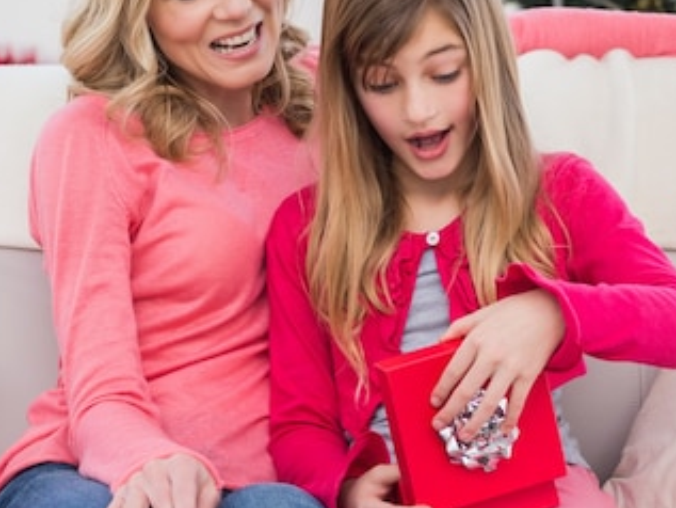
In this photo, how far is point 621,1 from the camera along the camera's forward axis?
3266 mm

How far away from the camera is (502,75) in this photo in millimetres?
1852

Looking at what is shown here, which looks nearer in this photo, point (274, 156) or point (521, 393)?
point (521, 393)

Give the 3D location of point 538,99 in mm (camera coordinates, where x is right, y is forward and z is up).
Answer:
(270, 2289, 208)

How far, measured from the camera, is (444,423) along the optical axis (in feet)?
5.39

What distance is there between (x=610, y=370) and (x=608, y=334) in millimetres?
512

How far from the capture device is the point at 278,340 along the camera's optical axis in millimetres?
1913

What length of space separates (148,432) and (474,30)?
55 cm

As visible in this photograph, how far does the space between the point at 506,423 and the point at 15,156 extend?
3.06 feet

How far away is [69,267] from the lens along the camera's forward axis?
1881 millimetres

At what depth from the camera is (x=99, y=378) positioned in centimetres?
180

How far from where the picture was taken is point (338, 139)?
1896mm

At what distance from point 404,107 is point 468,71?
8 centimetres

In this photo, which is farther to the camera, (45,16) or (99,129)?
(45,16)

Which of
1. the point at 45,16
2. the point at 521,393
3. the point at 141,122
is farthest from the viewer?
the point at 45,16

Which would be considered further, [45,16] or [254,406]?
[45,16]

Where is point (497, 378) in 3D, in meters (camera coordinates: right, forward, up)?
(0.15, 1.64, -0.12)

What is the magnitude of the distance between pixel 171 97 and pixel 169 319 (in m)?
0.26

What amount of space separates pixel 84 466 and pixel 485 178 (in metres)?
0.54

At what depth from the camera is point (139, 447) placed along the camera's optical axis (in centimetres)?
171

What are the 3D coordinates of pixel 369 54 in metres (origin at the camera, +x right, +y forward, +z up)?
(0.03, 1.82, 0.21)

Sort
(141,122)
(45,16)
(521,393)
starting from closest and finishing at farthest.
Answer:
1. (521,393)
2. (141,122)
3. (45,16)

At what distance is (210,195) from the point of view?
196 cm
